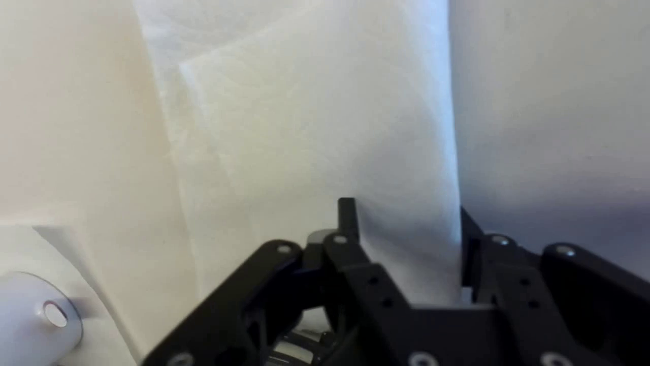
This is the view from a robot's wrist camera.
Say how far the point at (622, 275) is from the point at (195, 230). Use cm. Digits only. 19.6
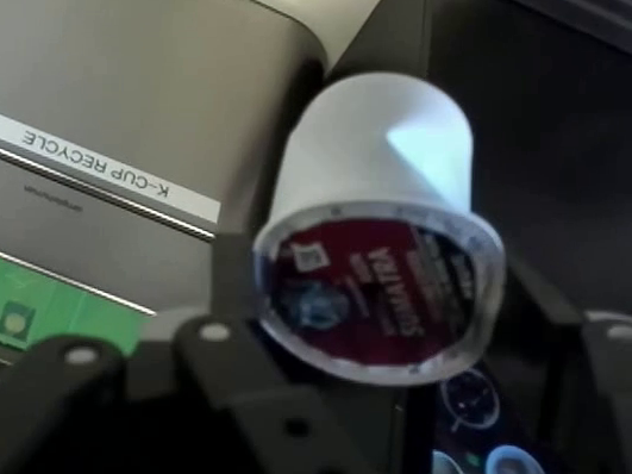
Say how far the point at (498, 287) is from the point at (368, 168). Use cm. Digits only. 3.1
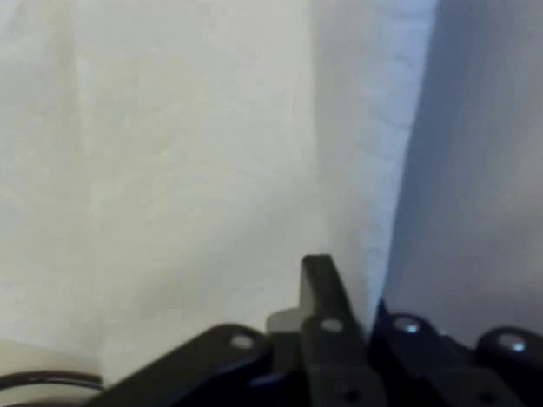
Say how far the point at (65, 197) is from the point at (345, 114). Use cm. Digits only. 9.3
